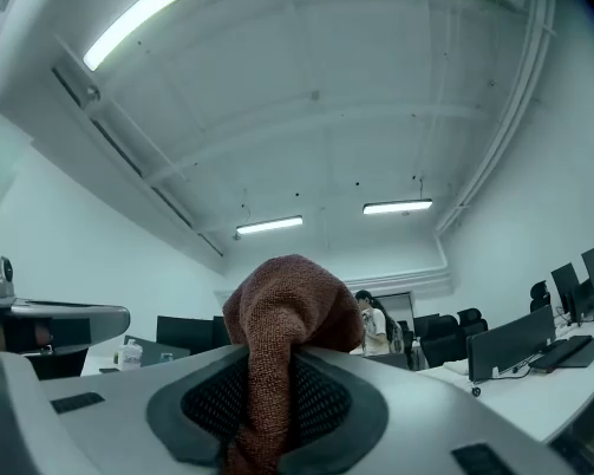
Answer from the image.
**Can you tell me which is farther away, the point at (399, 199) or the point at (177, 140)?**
The point at (399, 199).

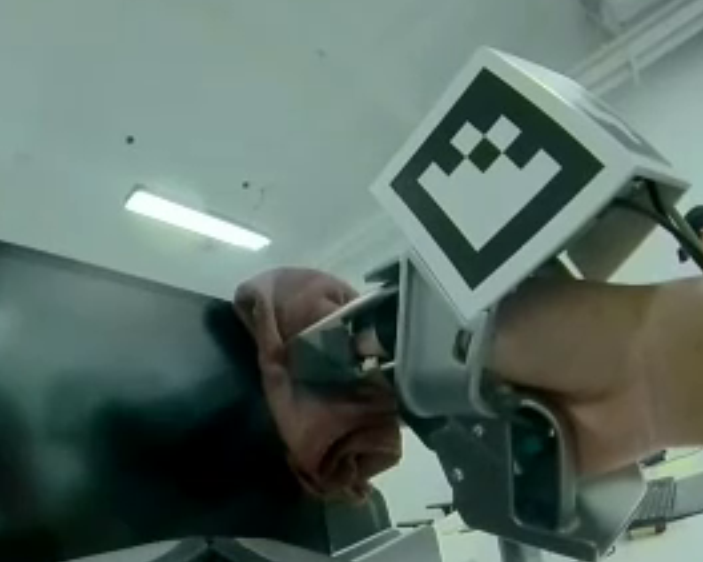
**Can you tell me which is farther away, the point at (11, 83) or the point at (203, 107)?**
The point at (203, 107).

